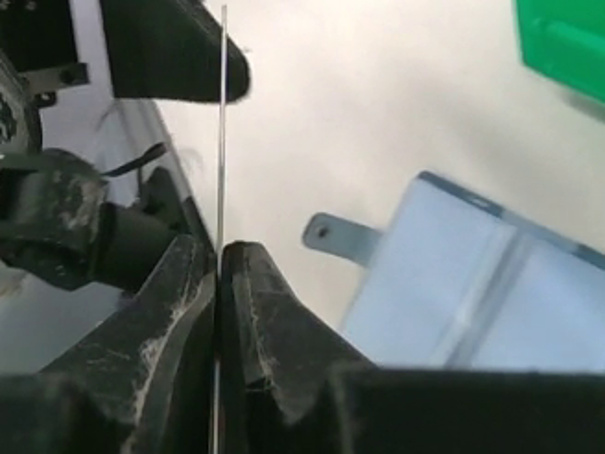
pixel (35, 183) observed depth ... 19.0 inches.
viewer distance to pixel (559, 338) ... 11.9 inches.
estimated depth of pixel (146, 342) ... 3.4 inches.
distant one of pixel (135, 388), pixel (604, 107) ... Pixel (604, 107).
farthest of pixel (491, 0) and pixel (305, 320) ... Pixel (491, 0).
